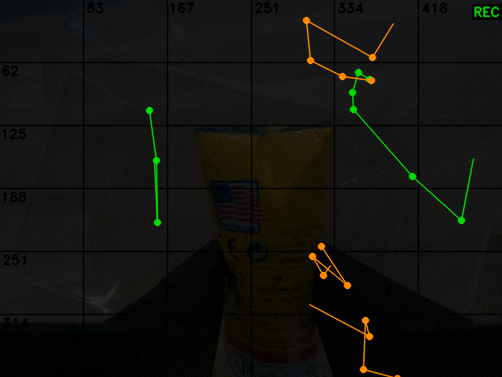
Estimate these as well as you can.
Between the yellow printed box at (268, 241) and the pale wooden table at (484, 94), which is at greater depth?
The pale wooden table.
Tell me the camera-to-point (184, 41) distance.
166 mm.
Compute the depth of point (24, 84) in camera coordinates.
170 mm.
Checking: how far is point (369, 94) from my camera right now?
158 mm.
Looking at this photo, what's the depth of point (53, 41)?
170 mm.
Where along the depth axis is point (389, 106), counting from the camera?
158 mm.
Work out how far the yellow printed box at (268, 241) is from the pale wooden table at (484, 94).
135 mm.
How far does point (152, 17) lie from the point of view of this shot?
167 mm.
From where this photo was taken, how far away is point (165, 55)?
166 mm.
